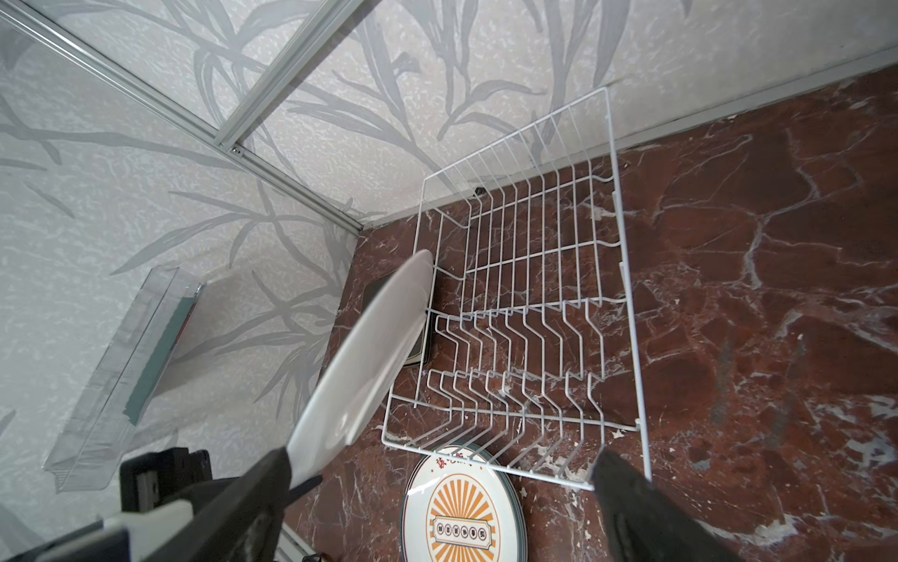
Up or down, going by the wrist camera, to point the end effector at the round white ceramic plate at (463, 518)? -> down
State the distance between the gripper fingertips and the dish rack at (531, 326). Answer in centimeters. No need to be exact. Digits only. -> 43
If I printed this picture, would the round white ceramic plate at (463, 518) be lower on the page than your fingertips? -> yes
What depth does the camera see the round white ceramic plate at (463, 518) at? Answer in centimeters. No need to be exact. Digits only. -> 44
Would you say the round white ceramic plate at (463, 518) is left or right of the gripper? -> right
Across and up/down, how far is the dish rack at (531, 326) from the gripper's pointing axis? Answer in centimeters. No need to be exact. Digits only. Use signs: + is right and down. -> [15, 19]
